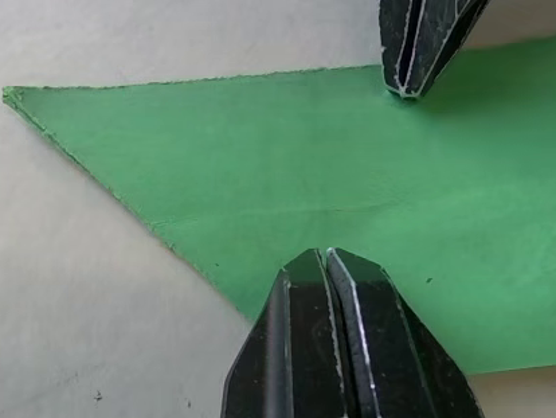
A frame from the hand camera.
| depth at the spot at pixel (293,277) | 79 millimetres |
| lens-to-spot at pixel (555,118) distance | 114 millimetres |
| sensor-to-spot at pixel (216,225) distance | 109 millimetres |
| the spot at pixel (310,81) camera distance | 125 millimetres |
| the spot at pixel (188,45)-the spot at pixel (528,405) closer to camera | the spot at pixel (528,405) |
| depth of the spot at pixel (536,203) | 105 millimetres |
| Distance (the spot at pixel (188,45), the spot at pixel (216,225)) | 52 millimetres |
